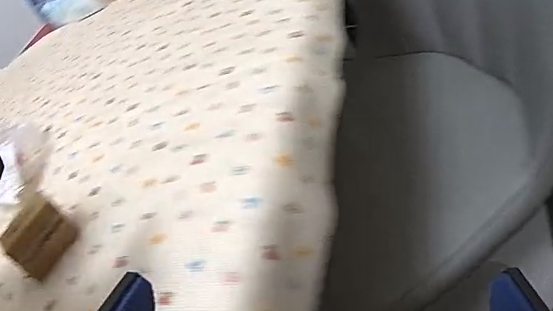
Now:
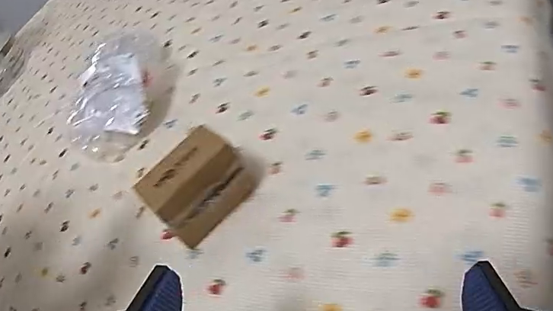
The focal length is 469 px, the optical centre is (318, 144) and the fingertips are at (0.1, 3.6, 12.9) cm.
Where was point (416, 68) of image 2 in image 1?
[196, 121]
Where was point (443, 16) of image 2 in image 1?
[228, 71]
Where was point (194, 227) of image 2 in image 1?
[37, 266]
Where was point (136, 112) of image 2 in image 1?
[14, 187]
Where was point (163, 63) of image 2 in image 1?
[42, 145]
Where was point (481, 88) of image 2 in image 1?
[236, 128]
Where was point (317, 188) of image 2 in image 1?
[112, 230]
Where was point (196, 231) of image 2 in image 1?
[40, 269]
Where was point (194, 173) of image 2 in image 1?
[27, 225]
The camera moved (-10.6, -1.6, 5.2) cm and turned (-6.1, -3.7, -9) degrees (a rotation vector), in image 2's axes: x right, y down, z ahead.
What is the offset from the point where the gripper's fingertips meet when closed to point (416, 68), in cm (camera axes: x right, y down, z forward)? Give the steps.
Match in image 1: (196, 121)
Lens distortion: small
Corrected for the turn = (196, 121) rotated by (6.1, 3.7, 9) degrees = (235, 55)
Disparity in x = 235 - 416 = -181 px
Pixels from centre = 235 - 318 = -83 px
Depth = (focal length * move right - pixels from centre * move ahead) / disparity = (469 * (-10.6) - (-83) * 5.2) / (-181) = (-4971.4 - (-431.6)) / (-181) = -4539.8 / (-181) = 25.1 cm
Right of the camera ~ 5.4 cm
Down from the camera ~ -4.1 cm
From the fingertips = (right, down, depth) - fingertips = (5.4, -4.1, 25.1) - (0.1, 3.6, 12.9) = (5.3, -7.7, 12.2) cm
Between the fingers? no
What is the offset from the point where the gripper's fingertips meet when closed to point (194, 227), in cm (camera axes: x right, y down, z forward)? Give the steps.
Match in image 1: (37, 266)
Lens distortion: too large to triangulate
Estimated depth ~ 20.5 cm
Right of the camera ~ -5.6 cm
Down from the camera ~ 3.8 cm
From the fingertips = (right, down, depth) - fingertips = (-5.6, 3.8, 20.5) - (0.1, 3.6, 12.9) = (-5.7, 0.2, 7.6) cm
Between the fingers? no
